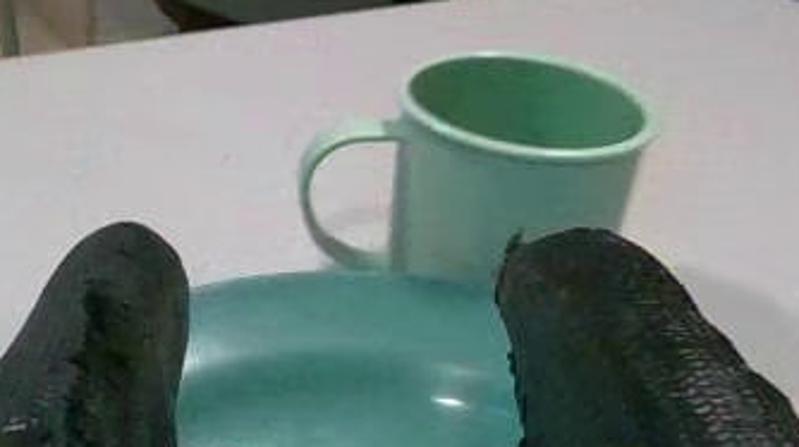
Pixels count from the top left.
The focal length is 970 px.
Quick one: is the mug under 8 in wide?
yes
What's the distance to the mug from the camera position in inches?
11.2 in
